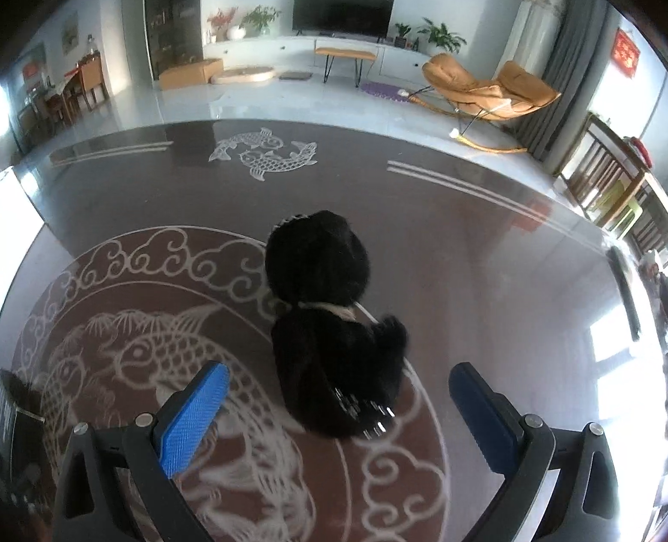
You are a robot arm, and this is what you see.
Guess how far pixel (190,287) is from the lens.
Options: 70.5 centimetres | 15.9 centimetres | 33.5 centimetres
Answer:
15.9 centimetres
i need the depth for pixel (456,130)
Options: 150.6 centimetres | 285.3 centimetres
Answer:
150.6 centimetres
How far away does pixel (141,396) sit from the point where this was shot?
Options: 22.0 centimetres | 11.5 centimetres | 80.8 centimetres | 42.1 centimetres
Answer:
11.5 centimetres
